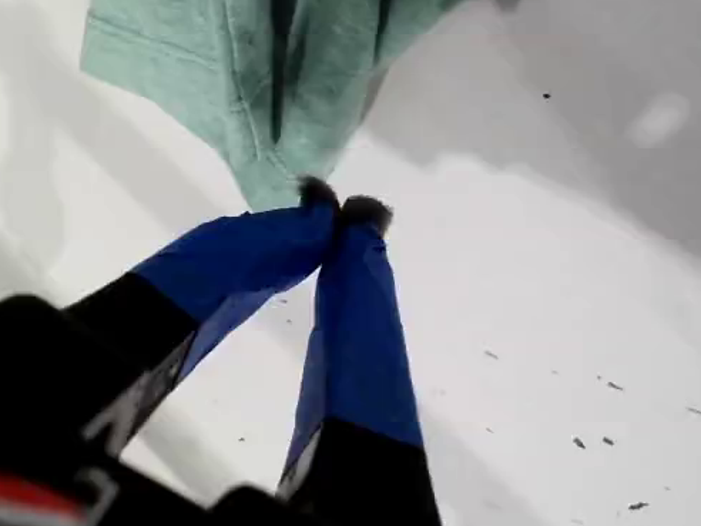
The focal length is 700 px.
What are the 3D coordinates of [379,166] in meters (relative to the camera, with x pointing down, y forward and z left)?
(-0.029, 0.212, -0.009)

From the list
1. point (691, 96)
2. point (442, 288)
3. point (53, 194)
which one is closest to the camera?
point (691, 96)

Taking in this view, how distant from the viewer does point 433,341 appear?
0.228m

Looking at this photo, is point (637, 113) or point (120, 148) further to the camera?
point (120, 148)

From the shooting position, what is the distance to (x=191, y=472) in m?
0.368

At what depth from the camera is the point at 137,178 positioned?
27.9cm

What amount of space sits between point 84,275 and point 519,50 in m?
0.242

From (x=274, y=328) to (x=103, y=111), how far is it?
10.7 cm

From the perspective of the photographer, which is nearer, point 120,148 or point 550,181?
point 550,181

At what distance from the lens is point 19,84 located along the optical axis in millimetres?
293

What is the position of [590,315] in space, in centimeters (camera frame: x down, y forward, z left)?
(1.4, 19.3, -6.5)

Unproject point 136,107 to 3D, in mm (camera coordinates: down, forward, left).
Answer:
(-58, 260, 80)

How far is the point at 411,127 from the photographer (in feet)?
0.652

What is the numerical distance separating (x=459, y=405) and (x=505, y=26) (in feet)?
0.398

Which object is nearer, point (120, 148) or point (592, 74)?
point (592, 74)

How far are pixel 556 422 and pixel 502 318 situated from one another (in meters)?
0.037

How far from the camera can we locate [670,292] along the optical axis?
17.8 centimetres

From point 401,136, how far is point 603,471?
0.386ft

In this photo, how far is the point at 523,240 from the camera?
194 millimetres

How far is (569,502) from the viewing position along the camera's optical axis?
226 mm

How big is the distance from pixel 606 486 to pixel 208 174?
0.555 ft

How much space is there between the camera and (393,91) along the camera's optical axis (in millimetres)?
197

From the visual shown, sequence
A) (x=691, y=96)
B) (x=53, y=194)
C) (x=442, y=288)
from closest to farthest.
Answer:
(x=691, y=96) < (x=442, y=288) < (x=53, y=194)
